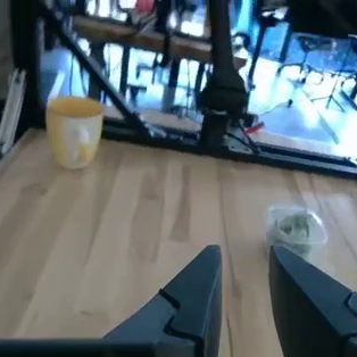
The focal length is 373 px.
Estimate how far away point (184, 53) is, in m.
1.564
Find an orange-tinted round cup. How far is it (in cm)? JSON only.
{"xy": [75, 129], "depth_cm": 57.1}
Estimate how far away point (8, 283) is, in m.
0.414
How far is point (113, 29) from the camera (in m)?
1.527
